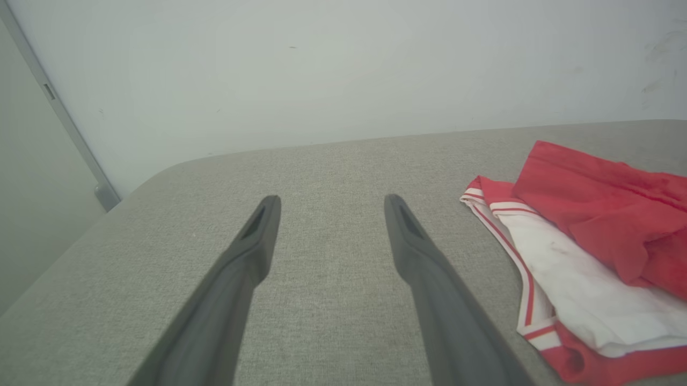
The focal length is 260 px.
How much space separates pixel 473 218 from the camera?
271 millimetres

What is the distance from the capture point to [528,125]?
66.2 centimetres

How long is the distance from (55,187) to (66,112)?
19.8 cm

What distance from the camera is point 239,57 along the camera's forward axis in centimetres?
58.6

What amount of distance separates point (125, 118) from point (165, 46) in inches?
9.31

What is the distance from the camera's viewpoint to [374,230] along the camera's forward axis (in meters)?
0.272

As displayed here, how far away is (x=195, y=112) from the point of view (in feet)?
2.154

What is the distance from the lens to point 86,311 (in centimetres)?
23.1

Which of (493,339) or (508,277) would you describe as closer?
(493,339)

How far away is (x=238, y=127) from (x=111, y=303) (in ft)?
1.686

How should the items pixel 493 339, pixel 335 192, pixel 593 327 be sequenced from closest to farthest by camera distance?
pixel 493 339, pixel 593 327, pixel 335 192

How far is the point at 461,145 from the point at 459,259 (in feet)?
0.817

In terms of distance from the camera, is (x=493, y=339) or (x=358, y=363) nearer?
(x=493, y=339)

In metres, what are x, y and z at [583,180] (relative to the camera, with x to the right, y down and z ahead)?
(0.204, -0.002, 0.214)

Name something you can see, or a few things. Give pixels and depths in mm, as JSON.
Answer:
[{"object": "garment", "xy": [590, 279], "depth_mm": 179}, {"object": "wall", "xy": [328, 86], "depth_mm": 614}]

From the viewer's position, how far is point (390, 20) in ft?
1.778

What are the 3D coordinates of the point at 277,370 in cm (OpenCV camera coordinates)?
(-4.6, 13.0, 17.8)

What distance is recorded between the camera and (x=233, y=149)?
28.01 inches
